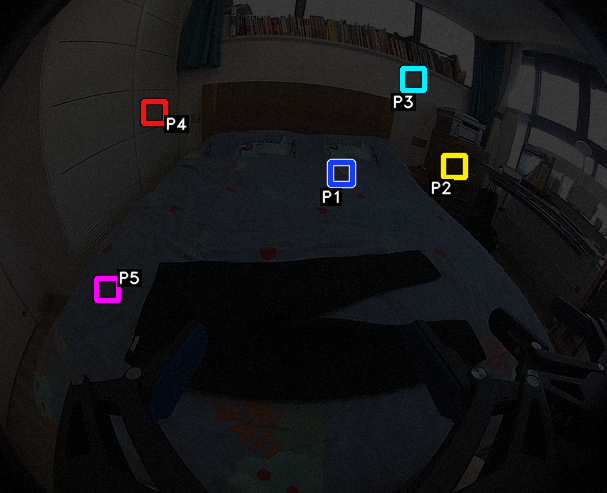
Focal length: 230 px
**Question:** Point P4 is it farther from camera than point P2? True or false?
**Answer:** false

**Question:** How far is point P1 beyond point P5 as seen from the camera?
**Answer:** 0.740 m

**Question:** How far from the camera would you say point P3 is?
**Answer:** 1.390 m

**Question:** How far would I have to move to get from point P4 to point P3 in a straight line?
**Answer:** 2.069 m

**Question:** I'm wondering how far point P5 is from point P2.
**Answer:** 2.240 m

